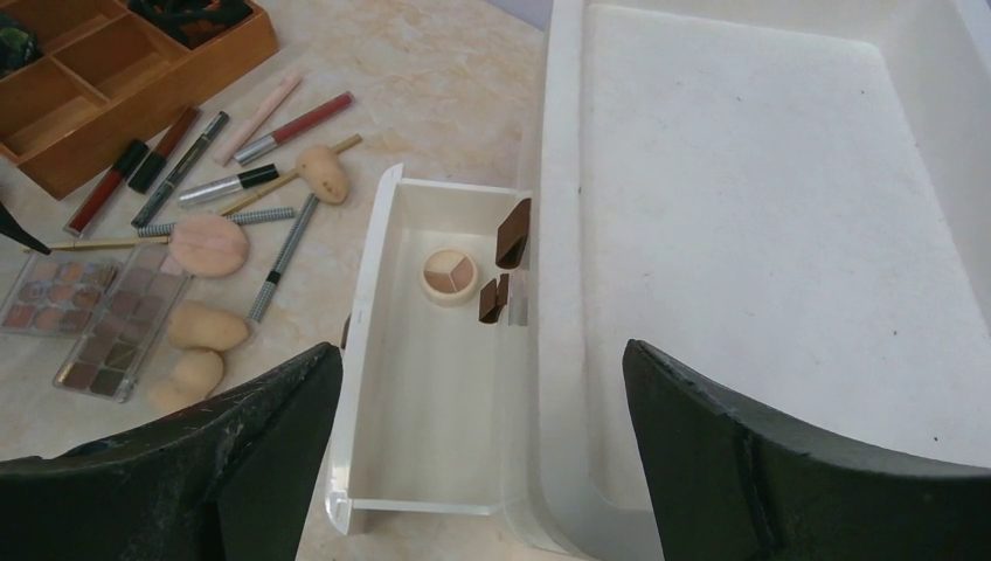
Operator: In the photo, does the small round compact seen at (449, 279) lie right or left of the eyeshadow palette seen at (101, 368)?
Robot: right
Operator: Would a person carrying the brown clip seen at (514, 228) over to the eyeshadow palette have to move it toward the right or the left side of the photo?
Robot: left
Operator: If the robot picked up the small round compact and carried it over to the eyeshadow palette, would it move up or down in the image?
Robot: down
